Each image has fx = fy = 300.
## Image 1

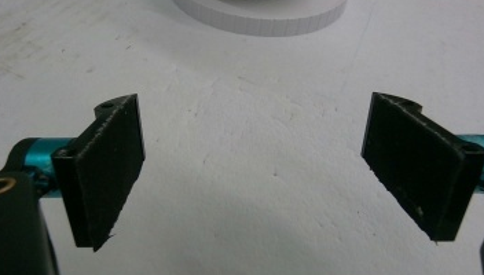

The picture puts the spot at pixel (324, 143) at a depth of 6.7 in.
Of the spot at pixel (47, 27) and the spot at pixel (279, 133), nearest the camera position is the spot at pixel (279, 133).
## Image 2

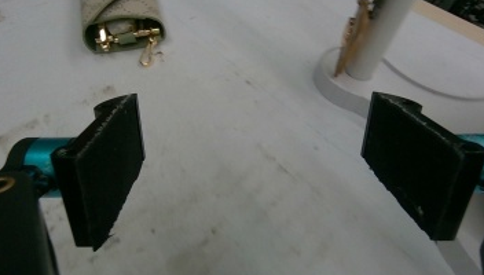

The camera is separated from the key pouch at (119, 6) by 8.5 in.
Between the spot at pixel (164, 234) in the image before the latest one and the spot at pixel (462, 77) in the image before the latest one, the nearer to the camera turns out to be the spot at pixel (164, 234) in the image before the latest one.
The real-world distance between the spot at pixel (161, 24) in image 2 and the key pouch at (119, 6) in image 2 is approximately 1.3 in.
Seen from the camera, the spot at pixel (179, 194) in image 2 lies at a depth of 6.4 in.
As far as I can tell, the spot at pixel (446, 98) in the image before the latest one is 8.1 in from the camera.
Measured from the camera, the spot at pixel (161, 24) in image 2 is 8.9 in away.
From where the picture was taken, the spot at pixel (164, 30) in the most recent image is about 9.2 in away.
